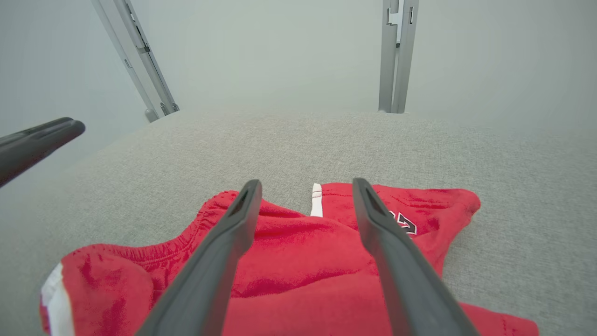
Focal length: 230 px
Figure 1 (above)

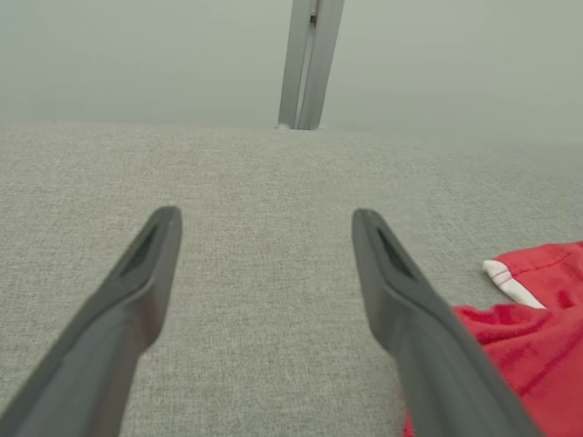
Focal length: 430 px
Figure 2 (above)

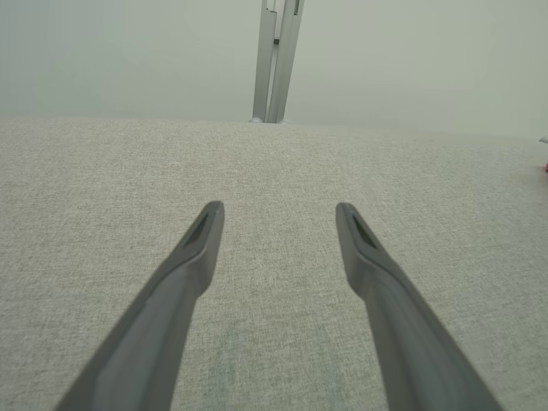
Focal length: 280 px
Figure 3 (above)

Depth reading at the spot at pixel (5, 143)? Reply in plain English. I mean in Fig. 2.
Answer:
I'd say 35.1 centimeters.
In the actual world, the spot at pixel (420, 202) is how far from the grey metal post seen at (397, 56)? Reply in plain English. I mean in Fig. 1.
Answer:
Somewhere around 53.7 centimeters.
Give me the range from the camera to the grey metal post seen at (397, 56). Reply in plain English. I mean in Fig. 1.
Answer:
Depth: 60.1 centimeters.
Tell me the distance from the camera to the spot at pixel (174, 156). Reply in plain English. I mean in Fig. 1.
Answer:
Around 36.9 centimeters.
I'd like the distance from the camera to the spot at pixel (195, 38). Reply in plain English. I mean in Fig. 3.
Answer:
53.7 centimeters, roughly.
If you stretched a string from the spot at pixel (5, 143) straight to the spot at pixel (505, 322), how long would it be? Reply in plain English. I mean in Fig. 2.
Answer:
It comes to 39.8 centimeters.
